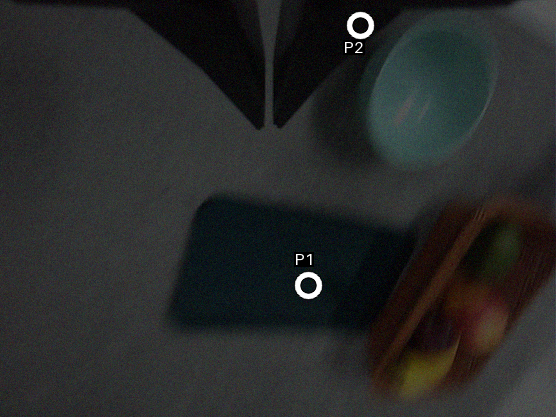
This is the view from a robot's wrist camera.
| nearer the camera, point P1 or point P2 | Point P2 |
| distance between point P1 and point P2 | 39.2 cm |
